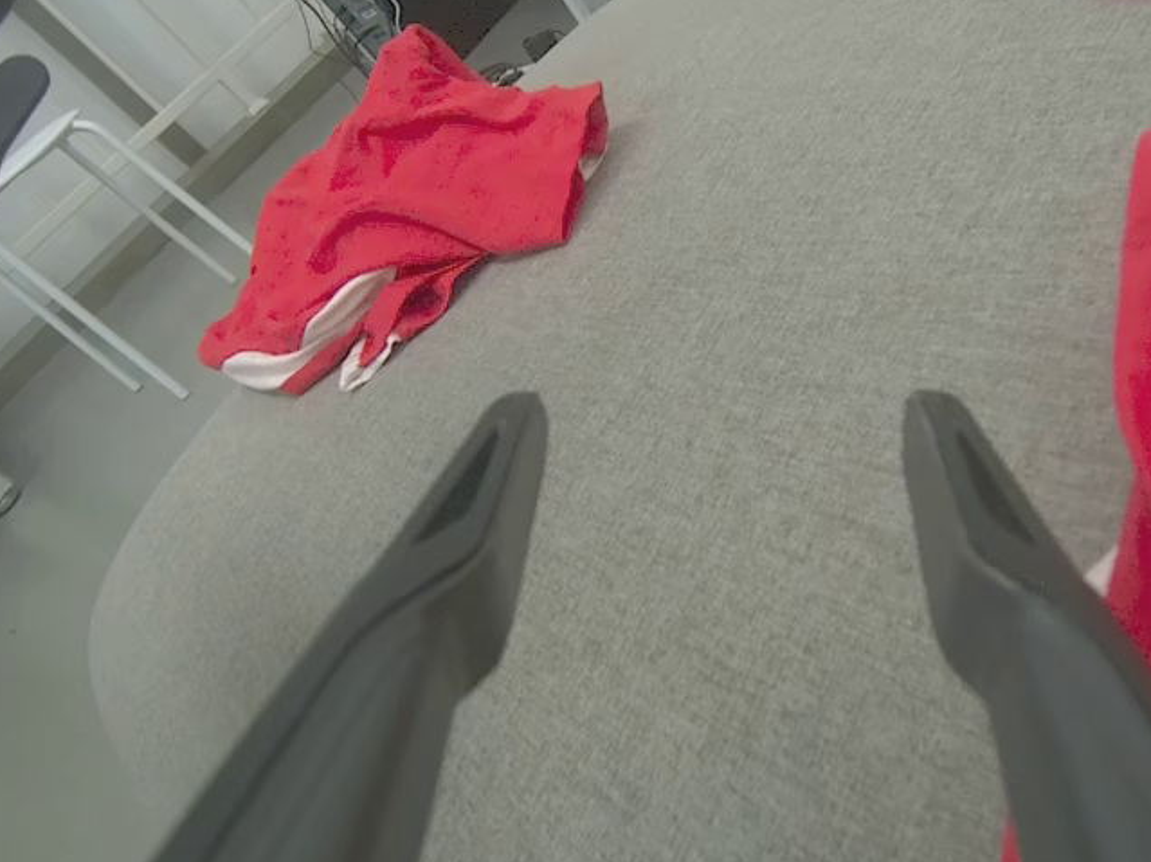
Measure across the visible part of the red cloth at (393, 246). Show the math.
True size ≈ 15.6 cm
Edges: (281, 390), (516, 91)
Size in pixels = √((516 − 281)² + (390 − 91)²) = 380 px
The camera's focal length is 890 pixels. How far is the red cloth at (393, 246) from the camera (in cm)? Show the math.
Depth = focal length × true size ÷ size in pixels = 890 × 15.6 ÷ 380 = 36.5 cm
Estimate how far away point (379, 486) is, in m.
0.282
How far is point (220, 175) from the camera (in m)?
2.403
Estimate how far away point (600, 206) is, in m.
0.316
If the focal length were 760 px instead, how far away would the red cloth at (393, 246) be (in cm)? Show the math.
Depth = focal length × true size ÷ size in pixels = 760 × 15.6 ÷ 380 = 31.2 cm
